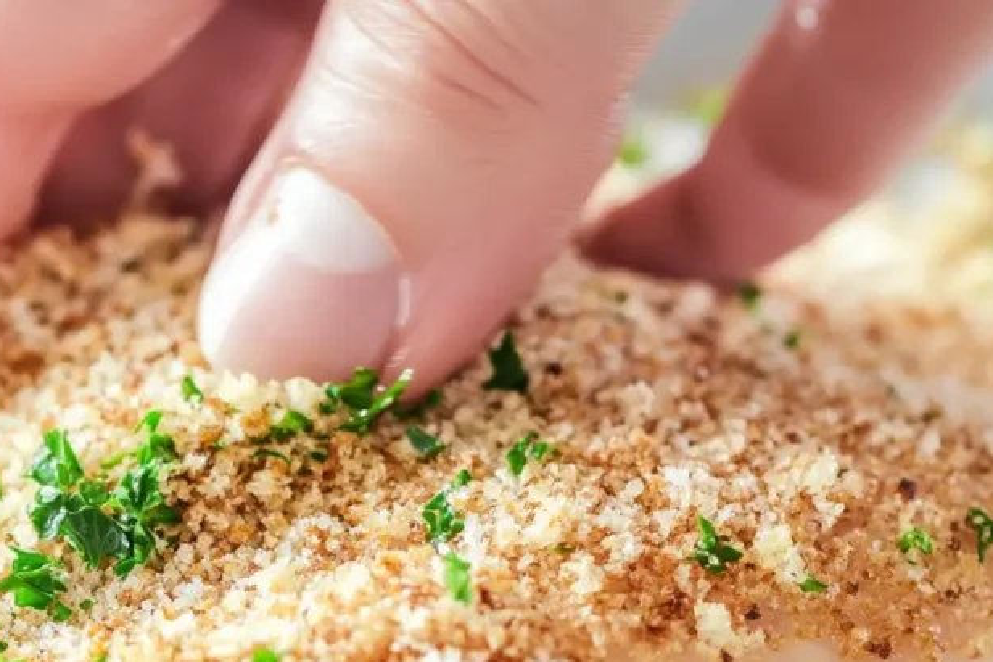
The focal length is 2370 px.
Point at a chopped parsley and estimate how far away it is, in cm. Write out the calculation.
Location: (103, 504)
Edge pixels: (29, 509), (163, 496)
Span in the image = √((163 - 29)² + (509 - 496)²) = 135 px
Real span ≈ 1.0 cm
Depth = focal length × real span / span in the image = 2370 × 1.0 / 135 = 17.6 cm
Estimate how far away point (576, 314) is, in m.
0.20
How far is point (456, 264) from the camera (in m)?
0.18
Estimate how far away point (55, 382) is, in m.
0.20
